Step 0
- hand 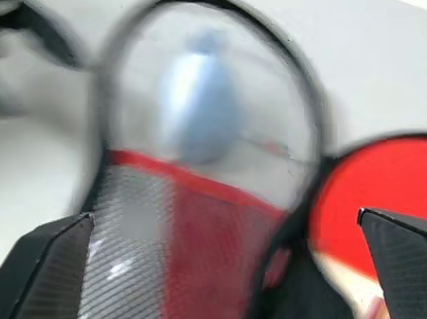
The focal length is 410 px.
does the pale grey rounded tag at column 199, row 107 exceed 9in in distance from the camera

yes

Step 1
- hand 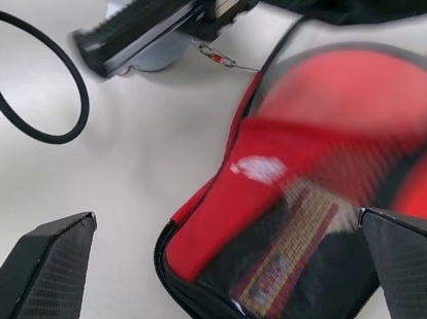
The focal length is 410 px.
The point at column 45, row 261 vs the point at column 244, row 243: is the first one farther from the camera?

no

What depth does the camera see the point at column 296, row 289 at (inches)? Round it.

around 10in

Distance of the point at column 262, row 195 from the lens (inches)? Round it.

around 10in

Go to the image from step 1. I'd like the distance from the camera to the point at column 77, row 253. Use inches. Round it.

around 3in

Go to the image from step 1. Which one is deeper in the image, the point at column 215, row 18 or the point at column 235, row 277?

the point at column 235, row 277

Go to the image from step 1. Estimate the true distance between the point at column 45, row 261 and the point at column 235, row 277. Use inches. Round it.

around 7in

